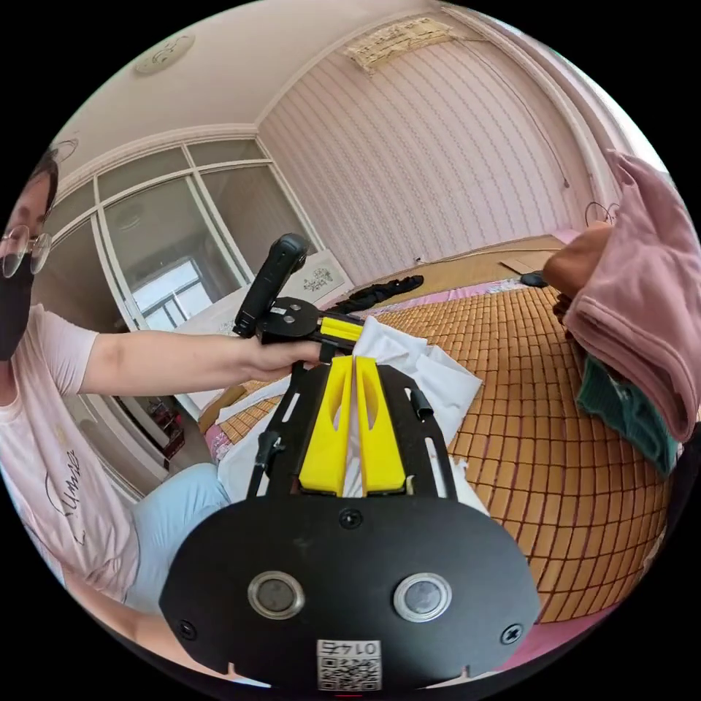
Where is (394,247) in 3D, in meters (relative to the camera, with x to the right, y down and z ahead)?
(0.410, -0.958, 1.625)

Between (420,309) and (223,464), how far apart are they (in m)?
0.91

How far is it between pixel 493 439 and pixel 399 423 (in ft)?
0.92

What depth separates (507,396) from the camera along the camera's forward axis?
29.0cm

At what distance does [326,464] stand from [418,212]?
182.7 cm

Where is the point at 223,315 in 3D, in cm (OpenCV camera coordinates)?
(-88.4, -29.6, 128.9)

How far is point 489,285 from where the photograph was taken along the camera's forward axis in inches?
27.11

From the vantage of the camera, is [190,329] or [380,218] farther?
[380,218]

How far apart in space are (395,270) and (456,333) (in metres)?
1.43

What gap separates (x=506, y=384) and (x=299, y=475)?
0.40 meters

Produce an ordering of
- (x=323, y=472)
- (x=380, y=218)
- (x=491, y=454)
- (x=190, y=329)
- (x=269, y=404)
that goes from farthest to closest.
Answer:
(x=380, y=218) → (x=190, y=329) → (x=269, y=404) → (x=491, y=454) → (x=323, y=472)

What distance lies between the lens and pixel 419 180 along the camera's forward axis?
1.16 metres

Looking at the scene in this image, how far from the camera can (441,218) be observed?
1289 mm

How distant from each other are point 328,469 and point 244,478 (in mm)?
504

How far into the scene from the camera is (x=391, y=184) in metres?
1.27

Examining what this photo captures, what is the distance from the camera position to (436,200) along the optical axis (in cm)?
121.4

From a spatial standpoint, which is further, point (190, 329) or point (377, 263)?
point (377, 263)

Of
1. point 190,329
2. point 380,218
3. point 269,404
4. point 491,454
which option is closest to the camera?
point 491,454

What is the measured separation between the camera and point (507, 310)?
0.49 metres

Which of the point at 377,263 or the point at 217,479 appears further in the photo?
the point at 377,263

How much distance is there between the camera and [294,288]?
1.66 m

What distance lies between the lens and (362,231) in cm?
165.0

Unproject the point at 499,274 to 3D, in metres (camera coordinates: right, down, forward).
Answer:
(0.671, -0.365, 0.721)
